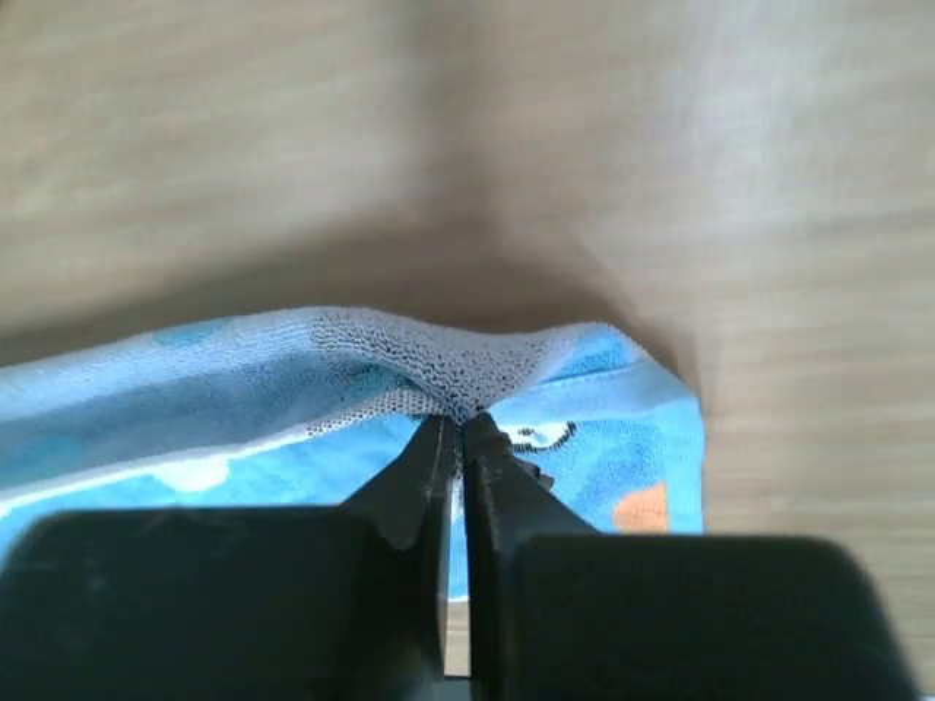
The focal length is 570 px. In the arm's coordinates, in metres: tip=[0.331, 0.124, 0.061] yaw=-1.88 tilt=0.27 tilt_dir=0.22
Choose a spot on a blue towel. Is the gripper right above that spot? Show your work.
Blue towel: pixel (281, 408)
Spot straight below the gripper: (482, 316)
Offset right in the image ≈ -0.057 m
Offset up in the image ≈ -0.016 m
Image right, in the arm's axes = (cos(yaw), sin(yaw)) = (cos(-1.88), sin(-1.88)) = (-0.304, -0.953)
Image up, in the arm's axes = (-sin(yaw), cos(yaw)) = (0.953, -0.304)
Move = offset right · image right + offset up · image up = -0.057 · (-0.304, -0.953) + (-0.016) · (0.953, -0.304) = (0.002, 0.059) m
Target = tip + move = (0.331, 0.124) + (0.002, 0.059) = (0.333, 0.183) m
Distance to move = √(0.002² + 0.059²) = 0.059 m
Lined up (within 0.02 m)? 0.059 ≥ 0.02, so no
